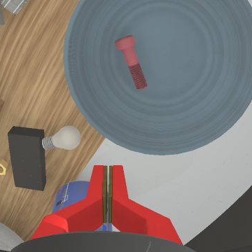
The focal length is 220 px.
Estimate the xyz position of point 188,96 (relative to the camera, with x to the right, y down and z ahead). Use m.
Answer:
(0.056, -0.027, 0.196)

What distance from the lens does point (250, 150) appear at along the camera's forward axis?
0.238 metres

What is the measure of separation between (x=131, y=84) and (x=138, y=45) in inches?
1.33

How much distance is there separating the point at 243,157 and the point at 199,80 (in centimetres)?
12.0

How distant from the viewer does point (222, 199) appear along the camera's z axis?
0.271 metres

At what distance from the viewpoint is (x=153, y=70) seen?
185 mm

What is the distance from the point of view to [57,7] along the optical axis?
15.9cm

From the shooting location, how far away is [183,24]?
169 millimetres

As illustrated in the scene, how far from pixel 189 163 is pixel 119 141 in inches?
4.06

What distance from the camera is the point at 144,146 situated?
182 millimetres

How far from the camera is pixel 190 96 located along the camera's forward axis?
195 millimetres

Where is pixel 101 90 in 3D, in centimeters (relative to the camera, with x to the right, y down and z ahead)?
(-2.0, -2.9, 17.7)

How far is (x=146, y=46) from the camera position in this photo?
176 mm

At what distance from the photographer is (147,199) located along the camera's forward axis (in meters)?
0.259

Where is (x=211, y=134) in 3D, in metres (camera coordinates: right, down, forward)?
(0.073, 0.007, 0.181)
